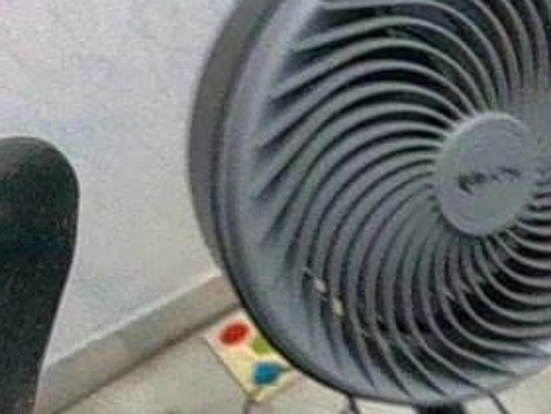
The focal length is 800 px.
Figure out the depth difference between pixel [246, 399] and the closer pixel [16, 354] -> 42.3 inches
The standing fan @ [448, 163] is how far from pixel [508, 108]? -> 1.7 inches
Roughly how far is pixel [16, 354] from pixel [246, 399] in the actual scene? -> 43.5 inches
Quick one: depth of pixel [526, 220]? -> 16.1 inches
depth of the standing fan @ [448, 163] -> 14.7 inches
